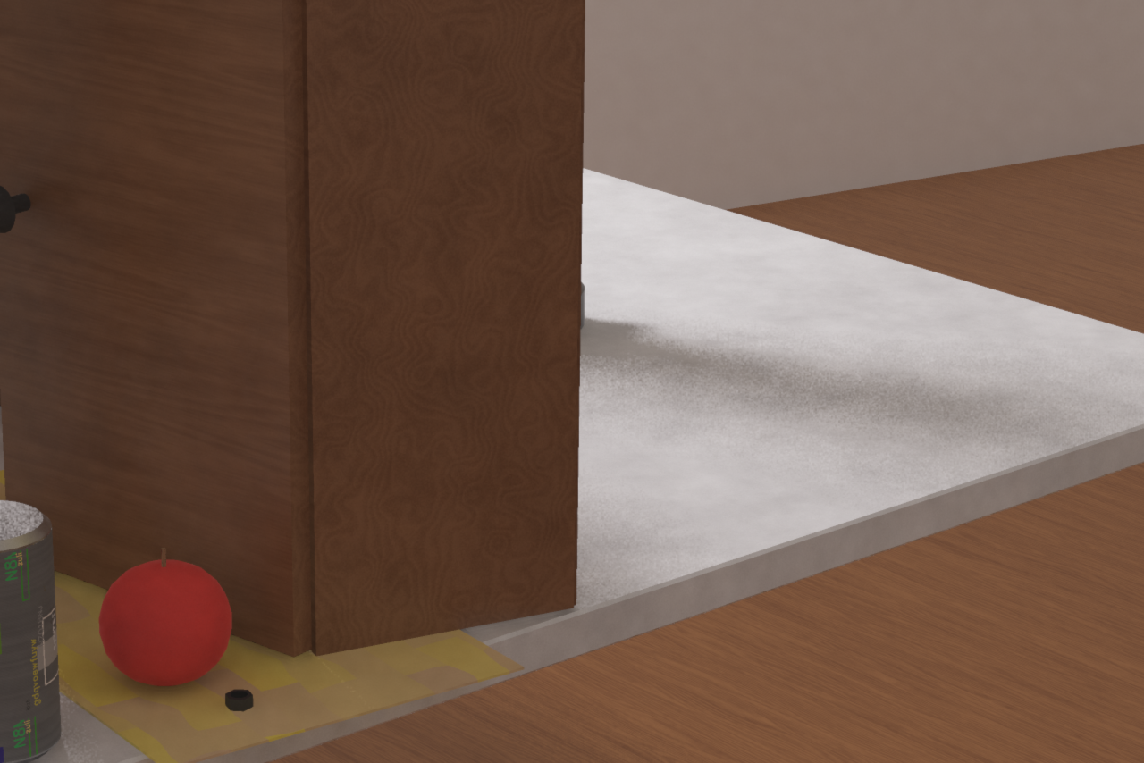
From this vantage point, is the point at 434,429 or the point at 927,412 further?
the point at 927,412

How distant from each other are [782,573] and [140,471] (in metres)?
0.399

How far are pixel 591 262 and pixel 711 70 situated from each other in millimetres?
3319

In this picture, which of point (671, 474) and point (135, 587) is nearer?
point (135, 587)

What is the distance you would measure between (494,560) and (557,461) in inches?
2.57

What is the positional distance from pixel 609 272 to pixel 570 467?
0.691 metres

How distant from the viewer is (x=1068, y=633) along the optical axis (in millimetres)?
3822

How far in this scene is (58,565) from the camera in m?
1.735

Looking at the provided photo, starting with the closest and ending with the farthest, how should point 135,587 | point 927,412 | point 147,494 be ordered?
point 135,587, point 147,494, point 927,412

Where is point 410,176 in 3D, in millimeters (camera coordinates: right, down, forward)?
(-85, -108, 1575)

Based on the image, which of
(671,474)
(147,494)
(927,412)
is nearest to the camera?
(147,494)

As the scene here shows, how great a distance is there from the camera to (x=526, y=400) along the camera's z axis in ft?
5.405

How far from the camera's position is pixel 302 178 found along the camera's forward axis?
5.086 ft

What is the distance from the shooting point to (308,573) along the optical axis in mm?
1620

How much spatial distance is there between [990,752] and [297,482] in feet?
6.647

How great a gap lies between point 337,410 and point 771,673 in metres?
2.156

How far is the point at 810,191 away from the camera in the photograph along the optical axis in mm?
5857

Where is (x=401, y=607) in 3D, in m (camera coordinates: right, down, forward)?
(-0.094, 0.125, 1.649)

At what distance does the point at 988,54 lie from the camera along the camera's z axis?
6005 mm

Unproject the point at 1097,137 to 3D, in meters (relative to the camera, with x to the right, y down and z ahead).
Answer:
(1.092, -0.508, 6.228)

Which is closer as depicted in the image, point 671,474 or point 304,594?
point 304,594

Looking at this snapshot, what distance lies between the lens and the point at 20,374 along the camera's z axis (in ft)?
5.625

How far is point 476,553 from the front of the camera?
1661 millimetres
